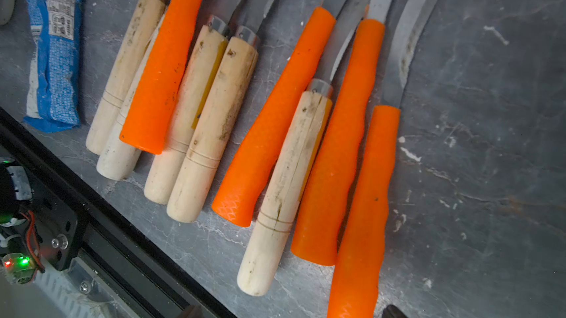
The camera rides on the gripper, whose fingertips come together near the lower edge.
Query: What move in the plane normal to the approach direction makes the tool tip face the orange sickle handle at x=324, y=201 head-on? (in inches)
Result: 0.7 inches to the right, 0.8 inches up
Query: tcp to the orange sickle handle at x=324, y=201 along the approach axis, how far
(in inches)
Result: 2.4 inches
